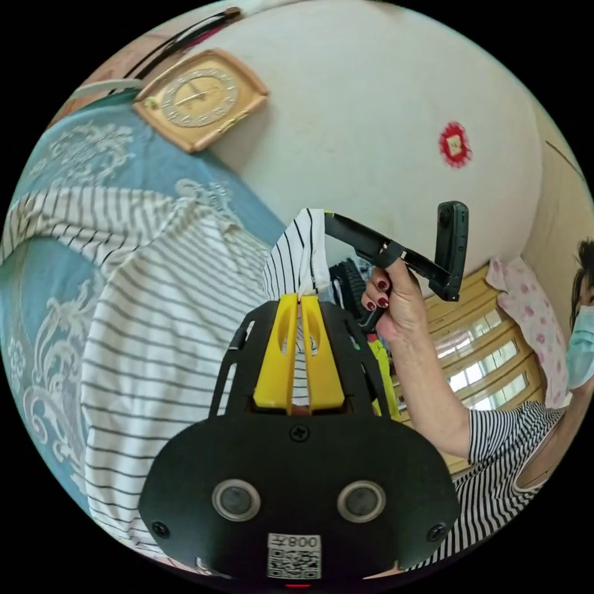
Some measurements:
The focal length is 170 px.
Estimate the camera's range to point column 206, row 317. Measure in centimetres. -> 33.0 centimetres.
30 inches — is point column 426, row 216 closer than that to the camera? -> Nope.
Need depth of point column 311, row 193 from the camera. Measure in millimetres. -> 882 millimetres.
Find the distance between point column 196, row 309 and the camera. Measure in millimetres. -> 316 millimetres.
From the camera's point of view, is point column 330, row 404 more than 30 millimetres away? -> Yep.
